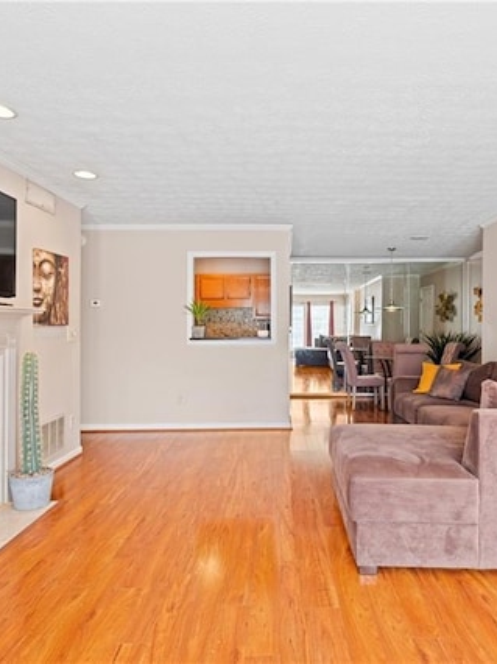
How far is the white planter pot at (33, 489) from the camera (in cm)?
313.7
